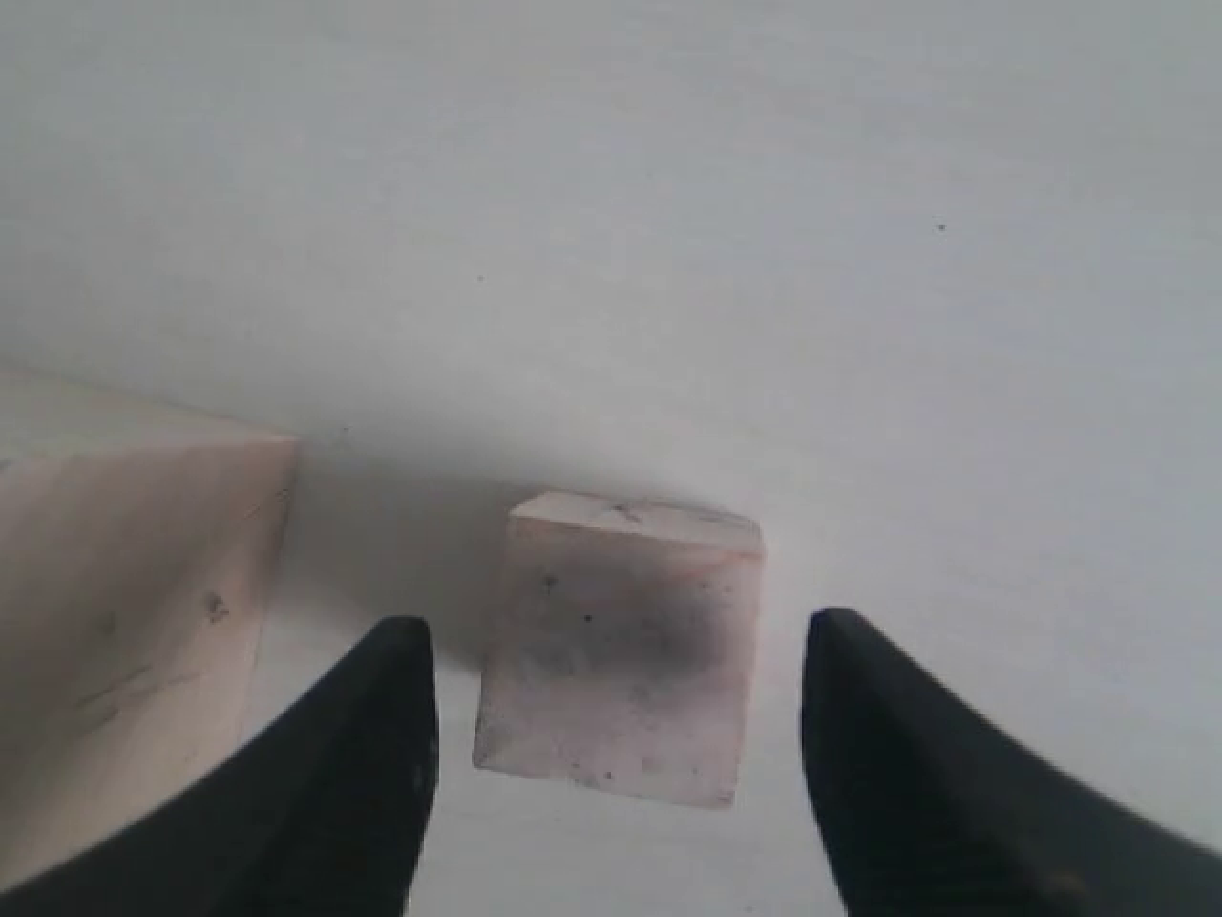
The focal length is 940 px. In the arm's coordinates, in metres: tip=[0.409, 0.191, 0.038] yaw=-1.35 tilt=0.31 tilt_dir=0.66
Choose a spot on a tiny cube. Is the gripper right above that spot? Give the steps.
Tiny cube: at (615, 660)
Where the gripper would land: (635, 636)
Gap right in the image ~ -0.003 m
Gap up in the image ~ -0.003 m
Image right, in the arm's axes = (cos(yaw), sin(yaw)) = (cos(-1.35), sin(-1.35)) = (0.219, -0.976)
Image up, in the arm's axes = (-sin(yaw), cos(yaw)) = (0.976, 0.219)
Move = gap right * image right + gap up * image up = -0.003 * (0.219, -0.976) + (-0.003) * (0.976, 0.219) = (-0.004, 0.002) m
New position = tip + move = (0.409, 0.191) + (-0.004, 0.002) = (0.405, 0.193) m
Length of the move = sqrt((-0.004)**2 + 0.002**2) = 0.004 m
Lined up (within 0.02 m)? 0.004 < 0.02, so yes
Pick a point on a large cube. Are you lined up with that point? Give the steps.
Large cube: at (115, 612)
Where the gripper would land: (635, 636)
Gap right in the image ~ -0.081 m
Gap up in the image ~ 0.002 m
Image right, in the arm's axes = (cos(yaw), sin(yaw)) = (cos(-1.35), sin(-1.35)) = (0.219, -0.976)
Image up, in the arm's axes = (-sin(yaw), cos(yaw)) = (0.976, 0.219)
Move = gap right * image right + gap up * image up = -0.081 * (0.219, -0.976) + 0.002 * (0.976, 0.219) = (-0.016, 0.079) m
New position = tip + move = (0.409, 0.191) + (-0.016, 0.079) = (0.393, 0.270) m
Length of the move = sqrt((-0.016)**2 + 0.079**2) = 0.081 m
Lined up (within 0.02 m)? 0.081 >= 0.02, so no
